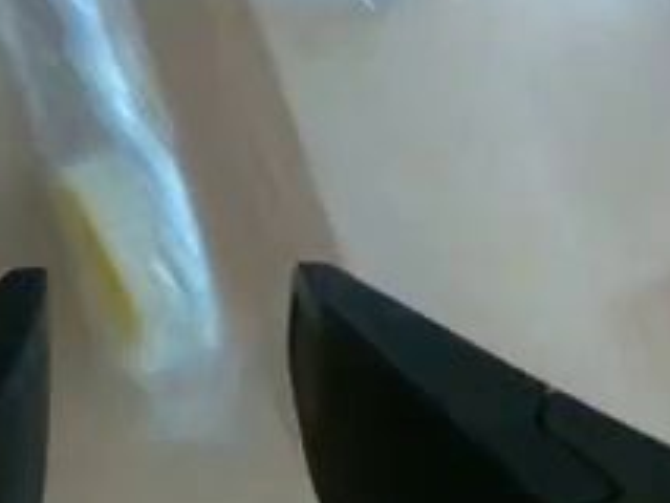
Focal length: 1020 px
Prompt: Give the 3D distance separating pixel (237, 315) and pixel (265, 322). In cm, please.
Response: around 0.5 cm

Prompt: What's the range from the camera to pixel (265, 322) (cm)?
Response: around 15.4 cm

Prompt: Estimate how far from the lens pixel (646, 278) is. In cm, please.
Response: around 19.2 cm

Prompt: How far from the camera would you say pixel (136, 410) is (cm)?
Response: around 14.3 cm

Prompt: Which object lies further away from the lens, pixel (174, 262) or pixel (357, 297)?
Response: pixel (174, 262)

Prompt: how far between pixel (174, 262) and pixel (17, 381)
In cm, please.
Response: around 6.9 cm

